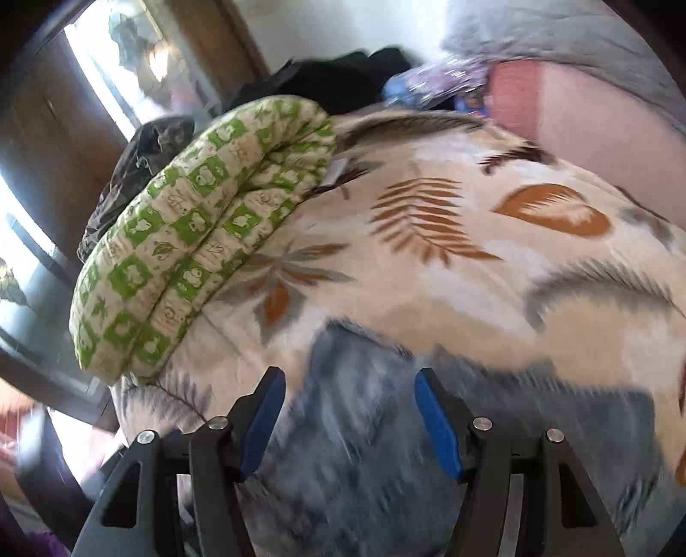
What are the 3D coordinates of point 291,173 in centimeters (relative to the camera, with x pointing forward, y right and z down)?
(32.2, -7.6, -17.5)

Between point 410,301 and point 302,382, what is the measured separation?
0.379 ft

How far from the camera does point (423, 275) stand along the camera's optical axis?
239mm

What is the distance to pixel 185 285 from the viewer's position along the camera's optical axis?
0.263 meters

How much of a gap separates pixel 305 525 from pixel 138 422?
270 mm

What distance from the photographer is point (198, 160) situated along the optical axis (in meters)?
0.229

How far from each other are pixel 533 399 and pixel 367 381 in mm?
129

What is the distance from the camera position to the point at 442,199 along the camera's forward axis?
28.6cm

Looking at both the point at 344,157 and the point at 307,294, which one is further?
the point at 344,157

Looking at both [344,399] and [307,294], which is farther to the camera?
[307,294]

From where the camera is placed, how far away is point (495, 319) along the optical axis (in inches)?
7.76

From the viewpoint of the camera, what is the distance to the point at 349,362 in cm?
17.5

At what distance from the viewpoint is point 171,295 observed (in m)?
0.254

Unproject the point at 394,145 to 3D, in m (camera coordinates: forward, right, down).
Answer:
(0.358, 0.073, -0.249)

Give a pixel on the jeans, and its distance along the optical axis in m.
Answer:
[386,450], 0.138 m

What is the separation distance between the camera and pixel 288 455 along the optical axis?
160mm

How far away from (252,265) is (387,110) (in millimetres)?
351

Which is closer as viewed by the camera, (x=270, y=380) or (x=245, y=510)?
(x=270, y=380)
